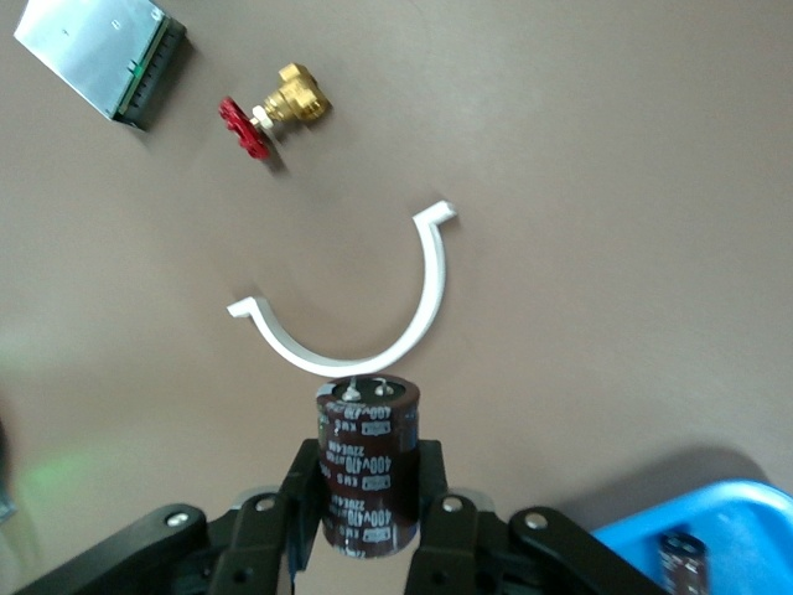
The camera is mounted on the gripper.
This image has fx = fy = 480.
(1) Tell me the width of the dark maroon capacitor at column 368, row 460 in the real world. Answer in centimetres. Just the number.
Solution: 2.9
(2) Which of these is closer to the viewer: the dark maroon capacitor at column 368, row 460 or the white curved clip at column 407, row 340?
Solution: dark maroon capacitor
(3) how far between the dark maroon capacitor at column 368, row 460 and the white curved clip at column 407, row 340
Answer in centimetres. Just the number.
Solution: 22.2
